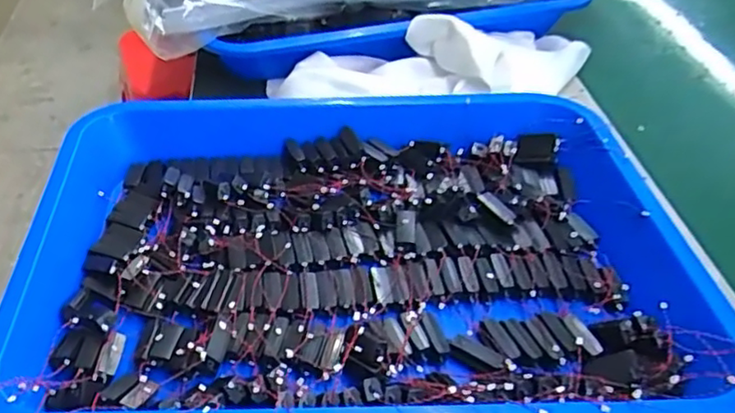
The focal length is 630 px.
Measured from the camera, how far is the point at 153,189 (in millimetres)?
417

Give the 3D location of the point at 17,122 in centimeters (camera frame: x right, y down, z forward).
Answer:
(-93.1, -22.6, 156.9)

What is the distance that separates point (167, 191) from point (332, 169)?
114mm

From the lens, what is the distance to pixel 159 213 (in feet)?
1.32

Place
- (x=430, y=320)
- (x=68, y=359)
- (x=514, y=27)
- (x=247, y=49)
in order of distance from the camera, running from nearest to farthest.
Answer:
(x=68, y=359) → (x=430, y=320) → (x=247, y=49) → (x=514, y=27)

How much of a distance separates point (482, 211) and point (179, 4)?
282mm

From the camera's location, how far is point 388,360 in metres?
0.32

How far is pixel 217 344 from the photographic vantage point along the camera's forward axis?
0.32 meters

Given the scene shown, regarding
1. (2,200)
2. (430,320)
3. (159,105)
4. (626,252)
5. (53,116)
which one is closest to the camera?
(430,320)

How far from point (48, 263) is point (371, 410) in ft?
0.71

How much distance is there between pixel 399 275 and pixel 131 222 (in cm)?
17.8

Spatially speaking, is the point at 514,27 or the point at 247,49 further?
the point at 514,27

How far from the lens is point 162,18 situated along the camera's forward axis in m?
0.50

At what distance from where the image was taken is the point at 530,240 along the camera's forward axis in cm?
40.7

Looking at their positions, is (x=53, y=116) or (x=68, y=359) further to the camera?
(x=53, y=116)

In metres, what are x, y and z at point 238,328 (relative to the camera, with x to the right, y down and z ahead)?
(-0.072, 0.068, 0.339)

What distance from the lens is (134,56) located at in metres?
1.20

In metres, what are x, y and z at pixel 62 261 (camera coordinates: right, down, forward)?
(-0.186, 0.033, 0.358)

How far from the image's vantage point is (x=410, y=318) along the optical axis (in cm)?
35.3

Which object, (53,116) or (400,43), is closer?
(400,43)

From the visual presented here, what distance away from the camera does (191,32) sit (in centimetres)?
50.8

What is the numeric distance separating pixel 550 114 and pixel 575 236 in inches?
3.78

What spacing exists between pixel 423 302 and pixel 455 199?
0.265 ft
